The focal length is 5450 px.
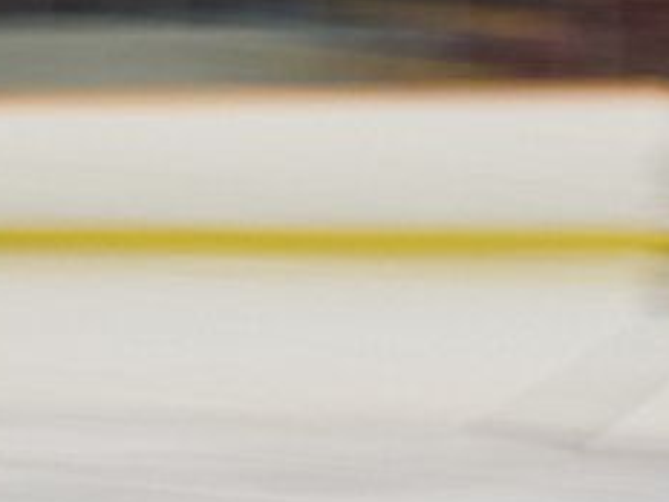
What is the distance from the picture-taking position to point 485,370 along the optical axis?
15611 millimetres

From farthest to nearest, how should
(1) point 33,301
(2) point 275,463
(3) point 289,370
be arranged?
(1) point 33,301 → (3) point 289,370 → (2) point 275,463

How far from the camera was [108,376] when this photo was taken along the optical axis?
1546cm

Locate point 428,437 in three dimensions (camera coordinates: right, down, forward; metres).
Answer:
(0.23, 0.46, 13.56)

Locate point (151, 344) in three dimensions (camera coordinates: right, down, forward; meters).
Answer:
(-0.56, 0.29, 16.65)

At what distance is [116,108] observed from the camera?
2116 cm

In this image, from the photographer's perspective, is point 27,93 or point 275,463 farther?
point 27,93

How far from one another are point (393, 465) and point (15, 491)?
1143mm

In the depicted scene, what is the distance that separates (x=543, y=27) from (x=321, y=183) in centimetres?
147

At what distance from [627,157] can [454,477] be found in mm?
7150

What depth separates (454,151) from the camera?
19880 mm

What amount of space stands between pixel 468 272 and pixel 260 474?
22.1ft

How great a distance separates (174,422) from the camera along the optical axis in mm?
13868

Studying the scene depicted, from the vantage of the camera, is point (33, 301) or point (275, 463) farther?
point (33, 301)

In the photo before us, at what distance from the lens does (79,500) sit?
11691mm

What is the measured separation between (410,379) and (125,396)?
1040mm

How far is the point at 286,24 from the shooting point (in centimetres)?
2154

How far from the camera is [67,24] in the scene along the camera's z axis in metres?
22.4

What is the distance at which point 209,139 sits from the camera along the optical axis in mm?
20543

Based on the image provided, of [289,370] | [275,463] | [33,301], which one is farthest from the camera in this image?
[33,301]

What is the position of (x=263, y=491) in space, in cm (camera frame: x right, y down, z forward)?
(-16, 53, 1199)

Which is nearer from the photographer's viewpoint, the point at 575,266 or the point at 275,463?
the point at 275,463

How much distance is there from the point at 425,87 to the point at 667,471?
8.32 meters
